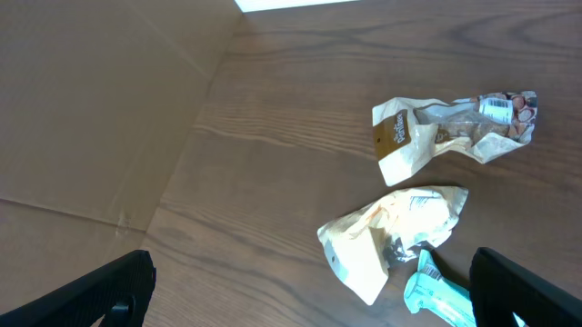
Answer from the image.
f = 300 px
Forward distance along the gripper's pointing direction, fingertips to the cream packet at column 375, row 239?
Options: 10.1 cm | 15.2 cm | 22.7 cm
22.7 cm
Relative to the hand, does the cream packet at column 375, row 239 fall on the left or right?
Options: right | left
right
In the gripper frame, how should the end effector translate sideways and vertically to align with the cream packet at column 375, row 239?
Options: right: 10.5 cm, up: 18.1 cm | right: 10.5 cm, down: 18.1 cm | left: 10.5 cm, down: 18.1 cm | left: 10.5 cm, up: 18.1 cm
right: 10.5 cm, down: 18.1 cm
